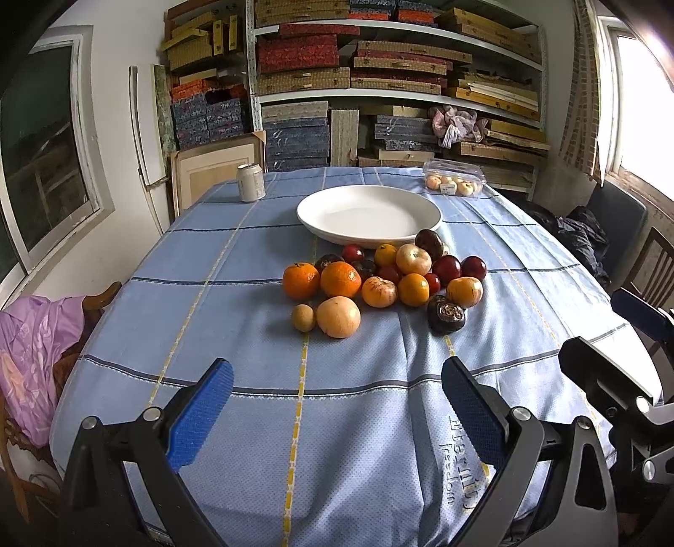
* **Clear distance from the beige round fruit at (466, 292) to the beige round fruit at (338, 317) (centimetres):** 11
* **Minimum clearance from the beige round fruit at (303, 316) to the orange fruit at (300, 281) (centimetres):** 3
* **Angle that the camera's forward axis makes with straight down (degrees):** 53
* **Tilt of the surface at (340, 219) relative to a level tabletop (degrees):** 1
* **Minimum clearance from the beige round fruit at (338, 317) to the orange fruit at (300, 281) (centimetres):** 3
